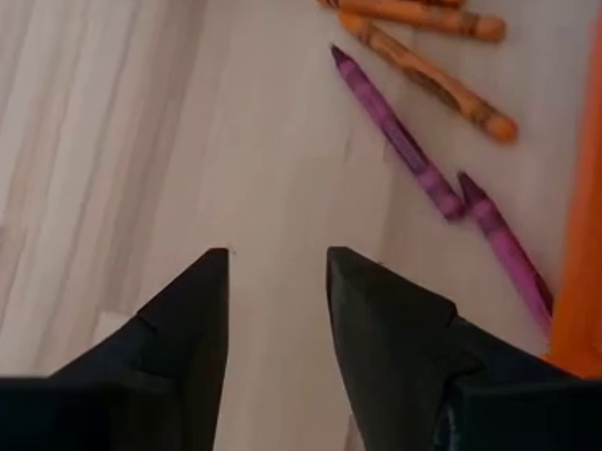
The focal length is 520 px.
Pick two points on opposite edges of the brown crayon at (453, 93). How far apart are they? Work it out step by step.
True size: about 9.1 cm
Edges: (344, 13), (514, 138)
Size in the image = sqrt((514 - 344)^2 + (138 - 13)^2) = 211 px
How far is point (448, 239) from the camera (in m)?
0.199
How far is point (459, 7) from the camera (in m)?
0.215
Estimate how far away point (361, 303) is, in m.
0.084
